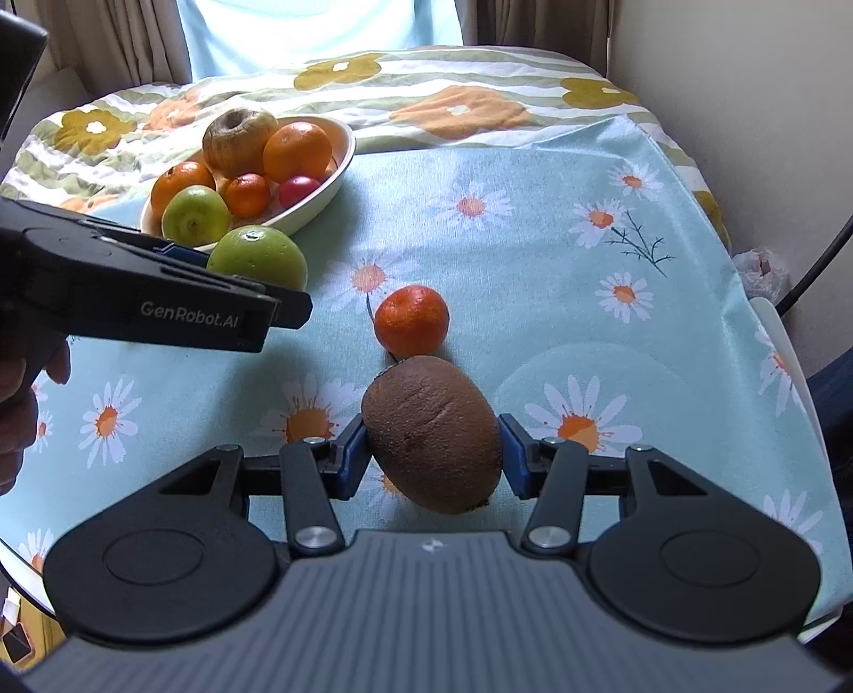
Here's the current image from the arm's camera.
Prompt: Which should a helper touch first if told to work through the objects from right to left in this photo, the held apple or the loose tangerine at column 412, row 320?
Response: The loose tangerine.

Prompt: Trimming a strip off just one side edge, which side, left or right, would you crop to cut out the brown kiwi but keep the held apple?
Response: Right.

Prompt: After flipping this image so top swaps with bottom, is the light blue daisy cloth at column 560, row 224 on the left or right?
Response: Right.

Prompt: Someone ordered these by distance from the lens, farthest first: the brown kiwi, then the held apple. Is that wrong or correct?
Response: Wrong.

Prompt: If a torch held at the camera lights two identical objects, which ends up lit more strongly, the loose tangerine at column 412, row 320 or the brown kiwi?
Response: The brown kiwi.

